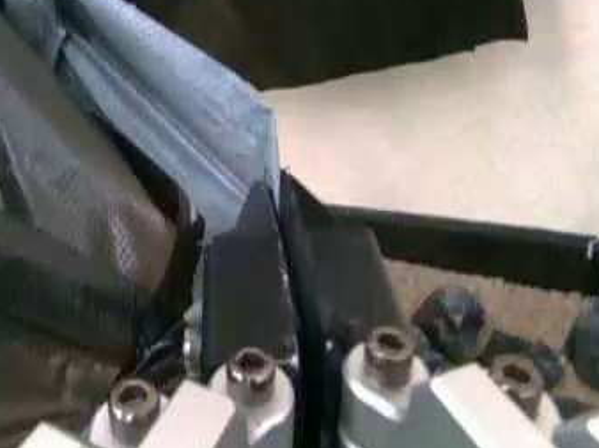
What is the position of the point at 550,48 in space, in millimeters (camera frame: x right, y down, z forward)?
(172, -92, 425)

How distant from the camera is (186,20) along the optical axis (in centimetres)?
48.8

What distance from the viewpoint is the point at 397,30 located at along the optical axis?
41.6 cm

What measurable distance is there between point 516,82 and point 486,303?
0.180m

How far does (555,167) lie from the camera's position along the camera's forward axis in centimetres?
48.1

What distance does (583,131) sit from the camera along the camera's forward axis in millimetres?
451

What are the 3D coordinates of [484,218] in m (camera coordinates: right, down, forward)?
(0.165, -0.004, 0.552)

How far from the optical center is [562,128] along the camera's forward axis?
1.502 ft

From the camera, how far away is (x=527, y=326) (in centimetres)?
54.3

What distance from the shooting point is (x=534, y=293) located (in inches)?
21.84

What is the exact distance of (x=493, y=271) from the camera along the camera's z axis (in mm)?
576

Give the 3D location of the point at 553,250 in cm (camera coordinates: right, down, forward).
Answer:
(21.4, 1.7, 52.6)

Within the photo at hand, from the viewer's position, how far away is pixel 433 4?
39.7cm

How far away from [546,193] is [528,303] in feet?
0.294
